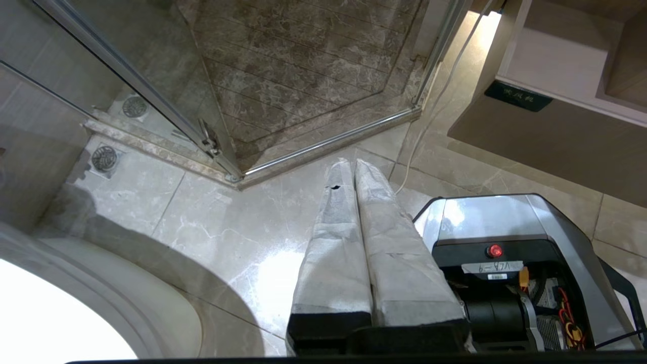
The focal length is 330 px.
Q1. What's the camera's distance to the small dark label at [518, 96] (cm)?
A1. 54.2 cm.

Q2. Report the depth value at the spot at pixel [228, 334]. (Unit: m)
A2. 0.843 m.

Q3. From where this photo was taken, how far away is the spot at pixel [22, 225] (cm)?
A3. 91.4 cm.

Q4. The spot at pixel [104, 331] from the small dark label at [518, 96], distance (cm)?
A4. 74.0 cm.

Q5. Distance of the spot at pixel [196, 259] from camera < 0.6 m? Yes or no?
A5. No.

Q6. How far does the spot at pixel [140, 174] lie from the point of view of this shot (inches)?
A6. 39.1 in.

